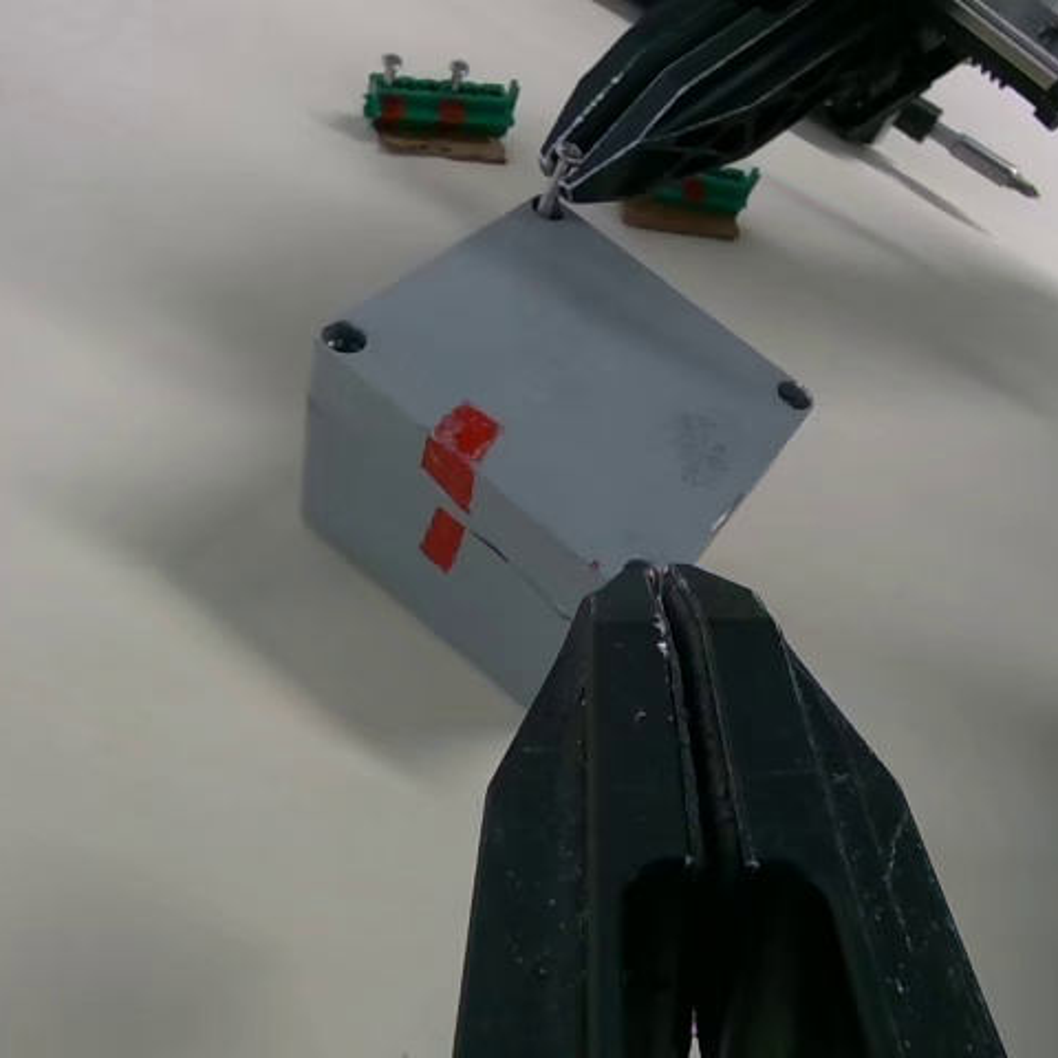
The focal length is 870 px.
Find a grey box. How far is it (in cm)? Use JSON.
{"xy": [534, 419], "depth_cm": 15.6}
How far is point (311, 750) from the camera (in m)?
0.159
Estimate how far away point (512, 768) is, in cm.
6.6
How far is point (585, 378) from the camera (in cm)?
16.6
